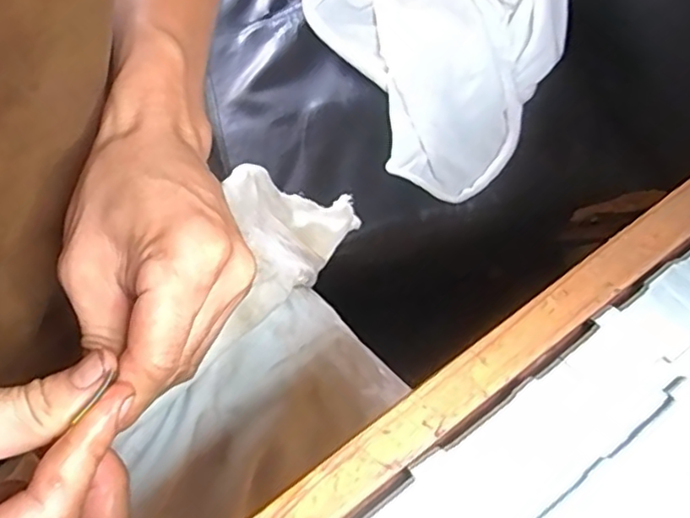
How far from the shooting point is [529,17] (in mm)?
741

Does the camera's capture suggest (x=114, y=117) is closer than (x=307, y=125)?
Yes

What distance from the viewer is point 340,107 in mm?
719

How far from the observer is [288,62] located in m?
0.759

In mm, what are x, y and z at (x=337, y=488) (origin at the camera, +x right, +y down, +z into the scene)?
(-3, 55, 158)

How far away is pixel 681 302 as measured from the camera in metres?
0.209

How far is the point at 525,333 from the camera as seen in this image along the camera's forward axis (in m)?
0.180

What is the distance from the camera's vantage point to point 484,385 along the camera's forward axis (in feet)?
0.564

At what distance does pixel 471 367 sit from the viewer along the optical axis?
0.569 ft

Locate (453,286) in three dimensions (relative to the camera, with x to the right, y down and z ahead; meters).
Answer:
(0.112, 0.025, 0.704)

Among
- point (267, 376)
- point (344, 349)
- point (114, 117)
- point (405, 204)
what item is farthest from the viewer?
point (405, 204)

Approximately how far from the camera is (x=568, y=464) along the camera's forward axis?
0.186m

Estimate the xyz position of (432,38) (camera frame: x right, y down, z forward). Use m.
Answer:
(0.096, -0.254, 0.712)

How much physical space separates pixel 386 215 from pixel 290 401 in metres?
0.302

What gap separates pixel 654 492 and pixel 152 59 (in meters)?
0.255

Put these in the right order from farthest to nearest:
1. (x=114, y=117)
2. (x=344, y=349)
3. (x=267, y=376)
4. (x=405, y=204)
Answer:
(x=405, y=204) → (x=344, y=349) → (x=267, y=376) → (x=114, y=117)

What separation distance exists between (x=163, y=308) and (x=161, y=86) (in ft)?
0.378

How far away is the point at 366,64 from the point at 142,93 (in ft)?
1.651

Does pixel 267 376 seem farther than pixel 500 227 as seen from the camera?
No

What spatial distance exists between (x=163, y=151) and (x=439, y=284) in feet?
1.591

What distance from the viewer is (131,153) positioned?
25.0cm

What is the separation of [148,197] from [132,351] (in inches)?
2.32
